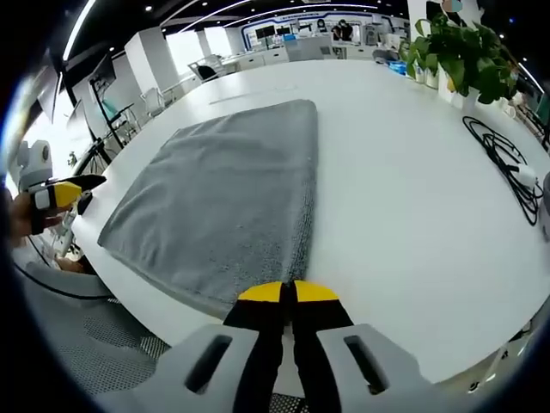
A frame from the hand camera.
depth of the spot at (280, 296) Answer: 8.9 cm.
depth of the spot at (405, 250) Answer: 12.8 cm.
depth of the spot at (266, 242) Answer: 15.5 cm.
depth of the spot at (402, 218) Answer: 14.8 cm.
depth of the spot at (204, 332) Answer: 5.3 cm.
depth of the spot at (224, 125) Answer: 32.1 cm.
